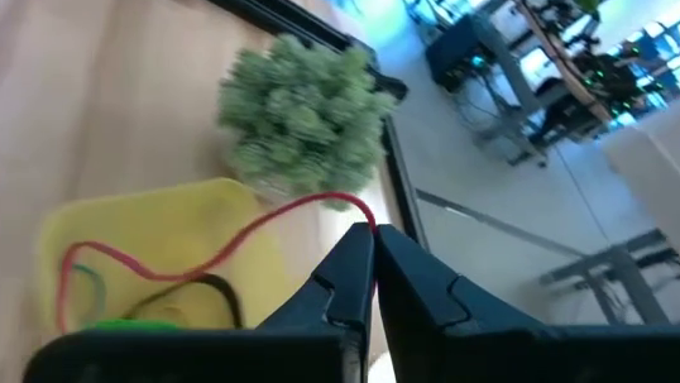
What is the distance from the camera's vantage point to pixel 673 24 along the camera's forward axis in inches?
138.13

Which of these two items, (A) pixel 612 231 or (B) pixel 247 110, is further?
(A) pixel 612 231

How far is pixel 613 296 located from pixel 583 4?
2395 millimetres

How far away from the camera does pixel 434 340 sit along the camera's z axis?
0.066 m

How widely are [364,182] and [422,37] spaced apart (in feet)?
12.975

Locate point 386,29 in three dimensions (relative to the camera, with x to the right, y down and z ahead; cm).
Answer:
(38.5, -134.8, 337.0)

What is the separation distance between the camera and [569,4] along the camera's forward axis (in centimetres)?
337.6

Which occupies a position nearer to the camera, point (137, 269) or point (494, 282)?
point (137, 269)

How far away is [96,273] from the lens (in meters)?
0.256

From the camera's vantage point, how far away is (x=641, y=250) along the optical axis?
256.9 cm

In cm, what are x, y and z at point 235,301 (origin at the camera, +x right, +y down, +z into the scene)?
(-7.4, 7.8, 29.8)

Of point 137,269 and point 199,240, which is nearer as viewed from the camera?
point 137,269

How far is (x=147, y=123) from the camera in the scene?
338 mm

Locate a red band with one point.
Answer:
[231, 244]

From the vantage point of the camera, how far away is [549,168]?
423.7 cm

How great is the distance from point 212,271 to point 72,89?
17.5 cm

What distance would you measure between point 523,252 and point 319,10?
267.4 cm

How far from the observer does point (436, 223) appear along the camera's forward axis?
2.325 m
